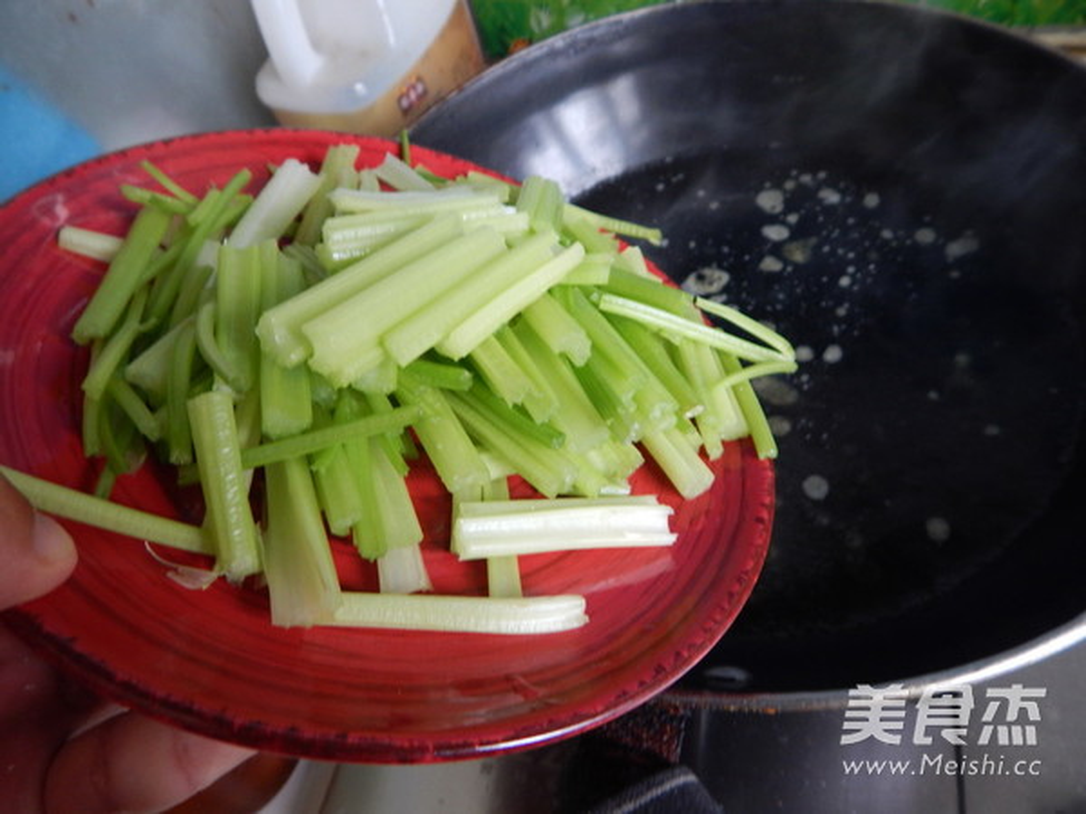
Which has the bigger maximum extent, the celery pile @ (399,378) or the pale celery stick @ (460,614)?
the celery pile
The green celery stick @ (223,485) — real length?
4.1 cm
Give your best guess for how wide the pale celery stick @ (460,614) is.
0.7 cm
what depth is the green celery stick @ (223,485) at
22.3 cm
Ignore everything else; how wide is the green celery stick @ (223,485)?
1.0 cm
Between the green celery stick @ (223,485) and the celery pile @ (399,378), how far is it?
4.8 cm
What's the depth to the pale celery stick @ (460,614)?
22.4 cm
